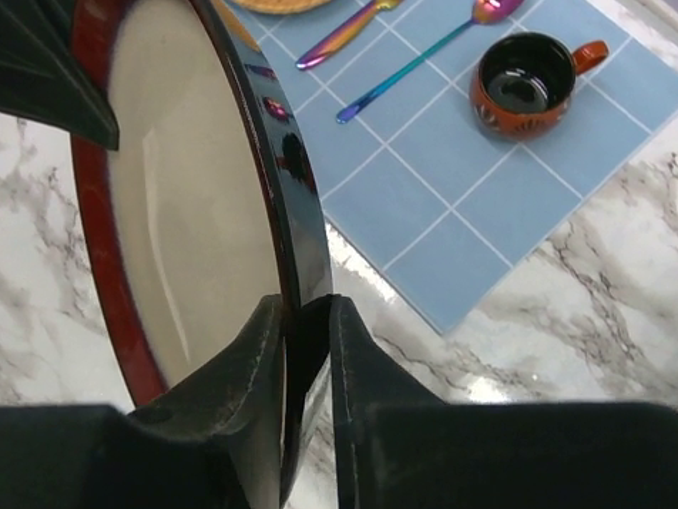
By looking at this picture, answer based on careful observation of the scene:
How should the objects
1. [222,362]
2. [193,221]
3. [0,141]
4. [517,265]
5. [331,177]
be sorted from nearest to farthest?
[222,362], [193,221], [517,265], [331,177], [0,141]

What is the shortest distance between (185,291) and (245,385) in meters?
0.161

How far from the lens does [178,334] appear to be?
0.839 feet

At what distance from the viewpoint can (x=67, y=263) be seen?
521 mm

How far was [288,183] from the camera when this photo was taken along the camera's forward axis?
0.131 m

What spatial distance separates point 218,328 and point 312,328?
10.1cm

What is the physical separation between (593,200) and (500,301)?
0.116 m

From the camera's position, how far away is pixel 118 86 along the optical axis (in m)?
0.234

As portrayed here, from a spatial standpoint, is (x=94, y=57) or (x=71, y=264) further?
(x=71, y=264)

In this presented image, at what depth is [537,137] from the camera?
48.1 cm

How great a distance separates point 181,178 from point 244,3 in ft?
1.190

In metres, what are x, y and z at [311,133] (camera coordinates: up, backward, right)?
(0.111, -0.509, -0.026)

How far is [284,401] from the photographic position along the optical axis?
0.127m

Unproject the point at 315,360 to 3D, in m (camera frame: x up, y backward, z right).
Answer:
(-0.026, -0.137, -0.006)

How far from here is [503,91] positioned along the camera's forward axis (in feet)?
1.555

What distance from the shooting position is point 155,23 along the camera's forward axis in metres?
0.198

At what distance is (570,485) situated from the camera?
1.24 inches

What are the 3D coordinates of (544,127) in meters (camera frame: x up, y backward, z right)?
(0.102, -0.449, 0.166)

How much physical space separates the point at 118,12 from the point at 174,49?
0.111 feet

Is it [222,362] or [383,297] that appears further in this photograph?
[383,297]

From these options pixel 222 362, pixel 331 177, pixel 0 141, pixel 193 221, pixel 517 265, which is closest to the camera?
pixel 222 362

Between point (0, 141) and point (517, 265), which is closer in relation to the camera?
point (517, 265)

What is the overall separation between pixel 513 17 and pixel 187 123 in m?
0.401
